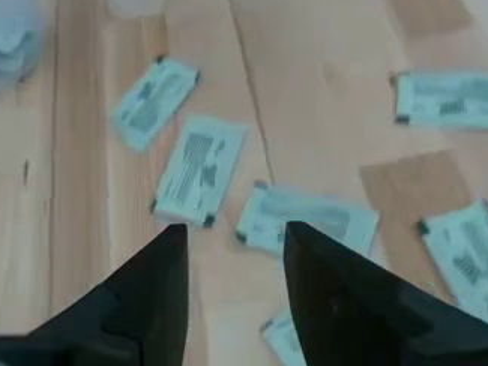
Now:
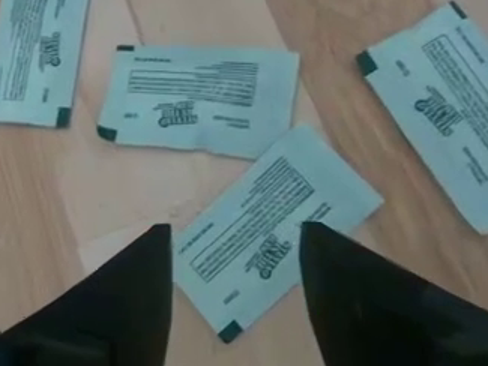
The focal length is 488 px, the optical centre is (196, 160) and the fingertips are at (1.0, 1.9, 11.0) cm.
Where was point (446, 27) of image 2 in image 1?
[478, 215]
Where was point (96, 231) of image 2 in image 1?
[220, 302]
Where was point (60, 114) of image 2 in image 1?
[207, 218]
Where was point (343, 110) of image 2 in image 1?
[404, 255]
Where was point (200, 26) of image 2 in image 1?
[314, 181]
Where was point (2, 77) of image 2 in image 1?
[171, 185]
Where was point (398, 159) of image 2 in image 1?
[439, 295]
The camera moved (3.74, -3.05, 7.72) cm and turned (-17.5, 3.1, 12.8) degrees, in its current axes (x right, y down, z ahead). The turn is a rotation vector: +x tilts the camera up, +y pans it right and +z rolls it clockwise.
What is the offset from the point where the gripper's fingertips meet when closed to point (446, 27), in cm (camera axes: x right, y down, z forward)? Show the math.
Same point in image 1: (478, 215)
Lens distortion: small, but the shift is too small to rely on once the turn is undone
Depth: about 14.6 cm
Right of the camera = (x - centre x) * depth / focal length = (446 - 196) * 14.6 / 488 = 7.5 cm
Down from the camera = (y - centre y) * depth / focal length = (27 - 160) * 14.6 / 488 = -4.0 cm
Offset = (right, down, depth) - fingertips = (7.5, -4.0, 14.6) - (1.0, 1.9, 11.0) = (6.5, -5.9, 3.6) cm
Between the fingers? no
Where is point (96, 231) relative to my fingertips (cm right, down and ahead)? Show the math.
Same point in image 1: (220, 302)
Lens distortion: small
Without the rotation = (220, 302) rotated by (17.5, -3.1, -12.8) degrees = (207, 145)
Shift in x = 207 - 96 = 111 px
Pixels from centre = 207 - 196 = 11 px
Depth = (focal length * move right - pixels from centre * move ahead) / shift = (488 * 3.74 - 11 * 7.72) / 111 = (1825.12 - 84.92) / 111 = 1740.2 / 111 = 15.7 cm
Right of the camera = (x - centre x) * depth / focal length = (96 - 196) * 15.7 / 488 = -3.2 cm
Down from the camera = (y - centre y) * depth / focal length = (231 - 160) * 15.7 / 488 = 2.3 cm
Offset = (right, down, depth) - fingertips = (-3.2, 2.3, 15.7) - (1.0, 1.9, 11.0) = (-4.2, 0.4, 4.7) cm
Between the fingers? no
